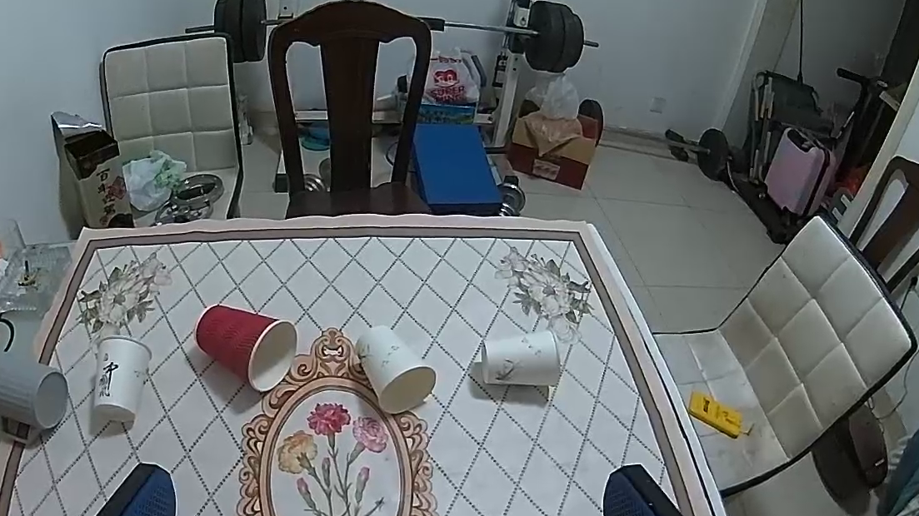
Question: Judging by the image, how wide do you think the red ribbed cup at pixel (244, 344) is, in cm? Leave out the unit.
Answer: 8.0

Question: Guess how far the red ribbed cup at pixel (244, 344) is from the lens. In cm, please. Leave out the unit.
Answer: 57.4

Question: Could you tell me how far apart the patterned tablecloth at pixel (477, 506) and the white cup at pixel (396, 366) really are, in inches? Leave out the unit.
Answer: 7.2

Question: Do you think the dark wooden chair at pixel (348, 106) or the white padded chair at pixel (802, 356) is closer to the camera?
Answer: white padded chair

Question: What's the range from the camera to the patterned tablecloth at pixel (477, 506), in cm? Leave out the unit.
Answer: 54.0

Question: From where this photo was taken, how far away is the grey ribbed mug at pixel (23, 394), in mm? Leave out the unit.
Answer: 505

